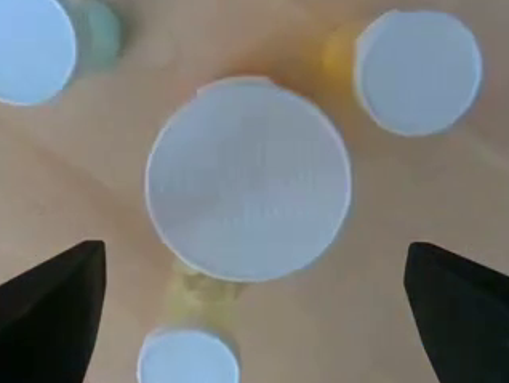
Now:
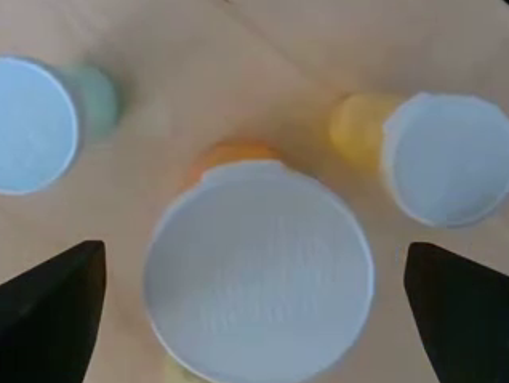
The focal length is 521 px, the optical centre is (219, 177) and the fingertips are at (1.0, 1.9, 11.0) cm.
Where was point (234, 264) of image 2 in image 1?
[223, 169]
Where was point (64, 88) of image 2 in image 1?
[65, 9]
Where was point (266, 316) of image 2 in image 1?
[253, 217]
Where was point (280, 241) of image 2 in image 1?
[263, 148]
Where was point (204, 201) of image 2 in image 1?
[199, 113]
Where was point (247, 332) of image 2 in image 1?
[236, 230]
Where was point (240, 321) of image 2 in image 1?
[230, 220]
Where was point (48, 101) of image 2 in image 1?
[51, 22]
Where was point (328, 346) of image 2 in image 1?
[310, 246]
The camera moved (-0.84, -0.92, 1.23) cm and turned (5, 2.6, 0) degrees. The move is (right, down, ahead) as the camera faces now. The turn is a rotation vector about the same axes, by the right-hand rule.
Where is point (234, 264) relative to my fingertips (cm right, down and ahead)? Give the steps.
Same point in image 1: (223, 169)
Lens distortion: small
With the camera's turn undone = (223, 169) rotated by (-5, -2.6, 0) degrees = (199, 215)
Disparity in y = 215 − 264 = -49 px
Pixels from centre = 215 − 177 = 38 px
Depth = (focal length × move down − pixels from centre × move ahead) ÷ disparity = (521 × (-0.92) − 38 × 1.23) ÷ (-49) = (-479.32 − 46.74) ÷ (-49) = -526.06 ÷ (-49) = 10.7 cm
Right of the camera = (x − centre x) × depth ÷ focal length = (234 − 219) × 10.7 ÷ 521 = 0.3 cm
Down from the camera = (y − centre y) × depth ÷ focal length = (264 − 177) × 10.7 ÷ 521 = 1.8 cm
Offset = (right, down, depth) − fingertips = (0.3, 1.8, 10.7) − (1.0, 1.9, 11.0) = (-0.7, -0.1, -0.3) cm
Between the fingers? yes
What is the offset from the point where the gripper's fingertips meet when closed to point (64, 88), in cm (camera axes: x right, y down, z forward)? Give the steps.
Same point in image 1: (65, 9)
Lens distortion: small
With the camera's turn undone = (65, 9) rotated by (-5, -2.6, 0) degrees = (43, 56)
Disparity in y = 56 − 88 = -32 px
Pixels from centre = 56 − 177 = -121 px
Depth = (focal length × move down − pixels from centre × move ahead) ÷ disparity = (521 × (-0.92) − (-121) × 1.23) ÷ (-32) = (-479.32 − (-148.83)) ÷ (-32) = -330.49 ÷ (-32) = 10.3 cm
Right of the camera = (x − centre x) × depth ÷ focal length = (64 − 219) × 10.3 ÷ 521 = -3.1 cm
Down from the camera = (y − centre y) × depth ÷ focal length = (88 − 177) × 10.3 ÷ 521 = -1.8 cm
Offset = (right, down, depth) − fingertips = (-3.1, -1.8, 10.3) − (1.0, 1.9, 11.0) = (-4.1, -3.7, -0.7) cm
Between the fingers? no
